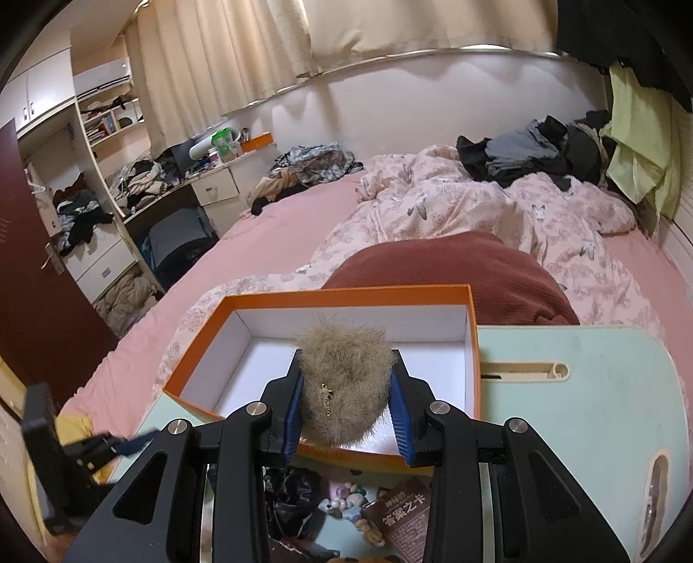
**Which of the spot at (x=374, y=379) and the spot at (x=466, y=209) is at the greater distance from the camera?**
The spot at (x=466, y=209).

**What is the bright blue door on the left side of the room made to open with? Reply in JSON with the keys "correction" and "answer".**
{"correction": "The door is dark reddish-brown, not bright blue.", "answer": "a metal handle"}

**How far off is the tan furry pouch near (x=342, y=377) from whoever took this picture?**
Roughly 101 mm.

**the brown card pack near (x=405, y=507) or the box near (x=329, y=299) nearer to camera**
The brown card pack.

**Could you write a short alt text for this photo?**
A black gripper holds a fuzzy tan item by an open box in a cluttered bedroom.

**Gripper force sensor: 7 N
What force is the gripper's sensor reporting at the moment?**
The gripper's force sensor is reporting 7 N.

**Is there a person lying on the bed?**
No, nobody is there.

